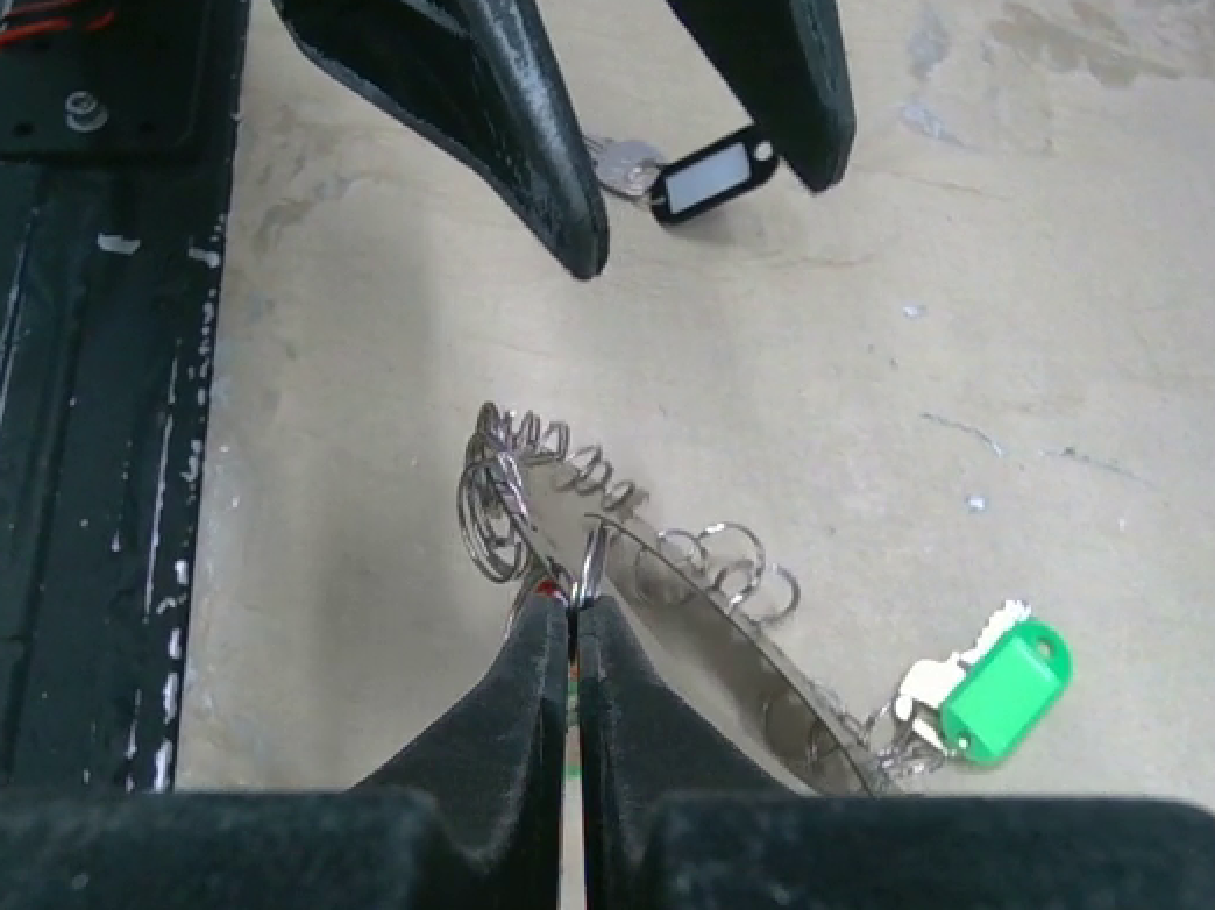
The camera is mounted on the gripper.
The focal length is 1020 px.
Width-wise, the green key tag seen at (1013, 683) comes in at 2.2 centimetres.
